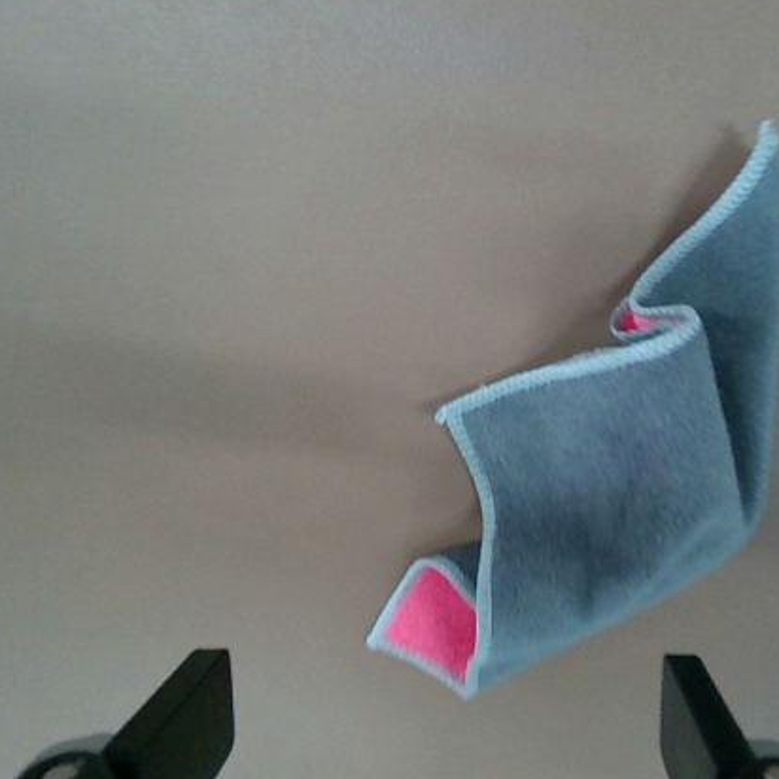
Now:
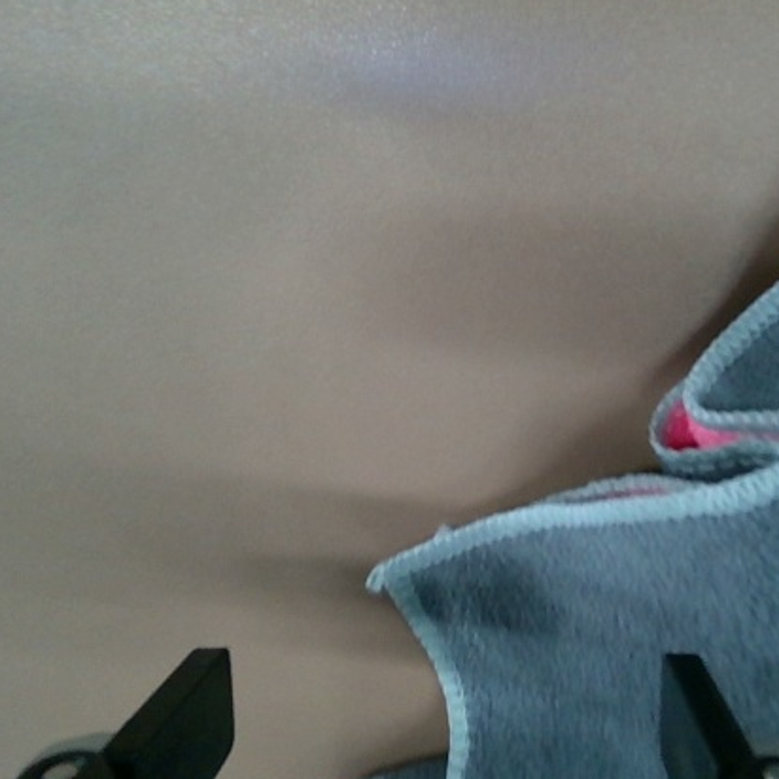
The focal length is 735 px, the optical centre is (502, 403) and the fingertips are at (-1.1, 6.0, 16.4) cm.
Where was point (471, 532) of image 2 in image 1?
[500, 386]
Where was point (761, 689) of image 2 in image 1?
[668, 465]
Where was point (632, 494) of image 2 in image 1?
[597, 355]
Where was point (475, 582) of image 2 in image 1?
[502, 420]
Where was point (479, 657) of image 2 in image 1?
[502, 470]
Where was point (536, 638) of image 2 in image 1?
[538, 455]
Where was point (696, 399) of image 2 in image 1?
[637, 302]
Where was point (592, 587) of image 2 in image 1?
[574, 418]
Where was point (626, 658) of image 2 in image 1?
[594, 463]
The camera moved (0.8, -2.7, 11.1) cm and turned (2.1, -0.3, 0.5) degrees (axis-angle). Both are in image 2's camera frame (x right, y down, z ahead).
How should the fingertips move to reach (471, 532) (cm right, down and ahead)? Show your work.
Same point in image 1: (500, 386)
Lens distortion: small
With the camera's turn undone = (500, 386) rotated by (-2.1, 0.3, -0.5) degrees = (504, 413)
Disparity in y = 413 - 532 = -119 px
Pixels from centre = 413 - 403 = 10 px
Depth = (focal length * move down - pixels from centre * move ahead) / disparity = (735 * (-2.7) - 10 * 11.1) / (-119) = (-1984.5 - 111) / (-119) = -2095.5 / (-119) = 17.6 cm
Right of the camera = (x - centre x) * depth / focal length = (471 - 502) * 17.6 / 735 = -0.7 cm
Down from the camera = (y - centre y) * depth / focal length = (532 - 403) * 17.6 / 735 = 3.1 cm
From the fingertips = (right, down, depth) - fingertips = (-0.7, 3.1, 17.6) - (-1.1, 6.0, 16.4) = (0.4, -2.9, 1.2) cm
Would the fingertips close on that exact spot? no
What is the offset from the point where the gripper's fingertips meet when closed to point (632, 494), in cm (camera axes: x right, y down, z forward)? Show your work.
Same point in image 1: (597, 355)
Lens distortion: small
With the camera's turn undone = (597, 355) rotated by (-2.1, 0.3, -0.5) degrees = (600, 381)
Disparity in y = 381 - 494 = -113 px
Pixels from centre = 381 - 403 = -22 px
Depth = (focal length * move down - pixels from centre * move ahead) / disparity = (735 * (-2.7) - (-22) * 11.1) / (-113) = (-1984.5 - (-244.2)) / (-113) = -1740.3 / (-113) = 15.4 cm
Right of the camera = (x - centre x) * depth / focal length = (632 - 502) * 15.4 / 735 = 2.7 cm
Down from the camera = (y - centre y) * depth / focal length = (494 - 403) * 15.4 / 735 = 1.9 cm
From the fingertips = (right, down, depth) - fingertips = (2.7, 1.9, 15.4) - (-1.1, 6.0, 16.4) = (3.8, -4.1, -1.0) cm
Would the fingertips close on that exact spot? no
